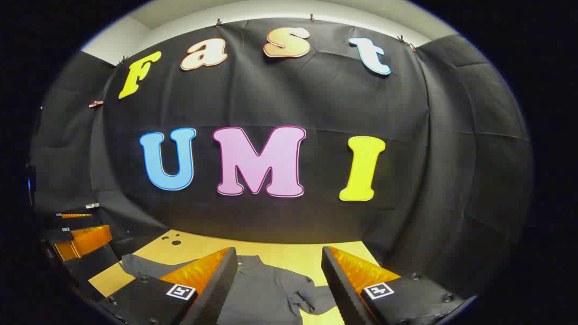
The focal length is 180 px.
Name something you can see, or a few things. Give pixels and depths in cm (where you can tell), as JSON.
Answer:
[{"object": "shirt", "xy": [260, 310]}, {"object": "tabletop", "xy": [286, 249], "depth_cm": 69.5}]

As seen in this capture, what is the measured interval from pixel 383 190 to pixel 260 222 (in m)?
0.57

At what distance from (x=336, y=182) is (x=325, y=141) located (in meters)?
0.19

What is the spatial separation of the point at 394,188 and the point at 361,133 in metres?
0.32

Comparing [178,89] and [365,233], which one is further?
[365,233]

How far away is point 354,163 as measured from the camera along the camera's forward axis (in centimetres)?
63.1

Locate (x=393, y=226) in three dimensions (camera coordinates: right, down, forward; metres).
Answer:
(0.518, 0.335, 0.671)

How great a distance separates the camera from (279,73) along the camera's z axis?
0.57 m

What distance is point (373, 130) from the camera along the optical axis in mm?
607

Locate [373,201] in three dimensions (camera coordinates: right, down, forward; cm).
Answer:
(37.7, 18.8, 67.0)

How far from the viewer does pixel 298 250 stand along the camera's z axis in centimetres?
69.2

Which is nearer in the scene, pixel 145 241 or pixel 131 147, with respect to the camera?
pixel 131 147

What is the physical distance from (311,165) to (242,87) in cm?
43.0

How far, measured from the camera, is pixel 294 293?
0.40 meters

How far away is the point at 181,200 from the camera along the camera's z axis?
676 mm

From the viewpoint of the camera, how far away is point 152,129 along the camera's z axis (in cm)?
56.2

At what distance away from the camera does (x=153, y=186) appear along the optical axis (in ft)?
2.08
